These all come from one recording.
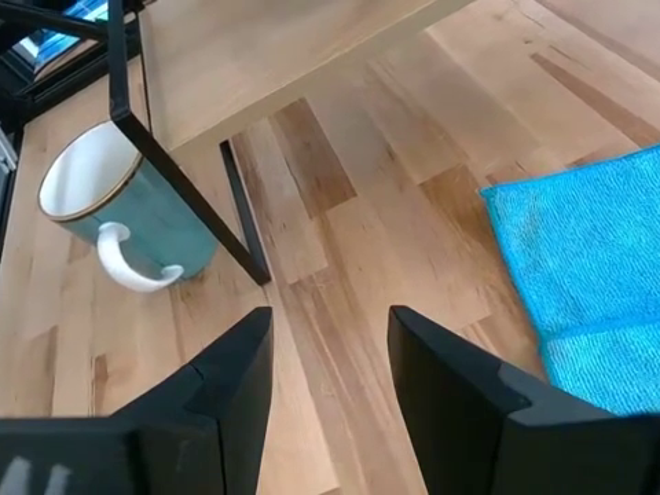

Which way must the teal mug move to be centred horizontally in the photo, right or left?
right

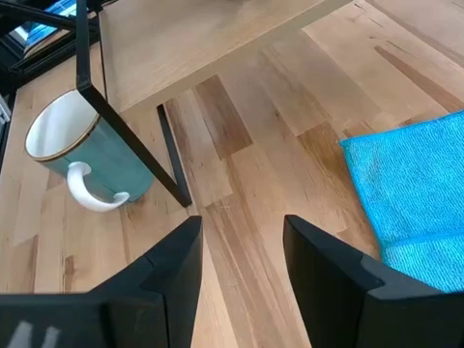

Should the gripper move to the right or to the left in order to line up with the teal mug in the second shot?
left

